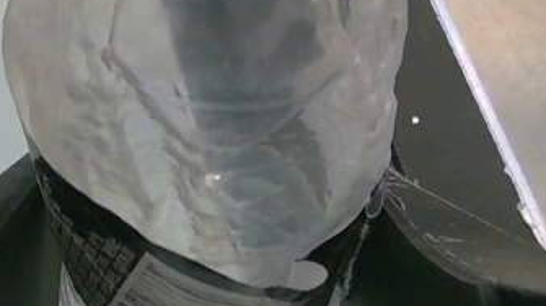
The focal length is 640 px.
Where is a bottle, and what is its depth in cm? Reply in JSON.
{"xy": [202, 26], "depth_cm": 7.4}
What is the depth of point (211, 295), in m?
0.095
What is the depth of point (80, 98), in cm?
8.1
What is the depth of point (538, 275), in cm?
7.1
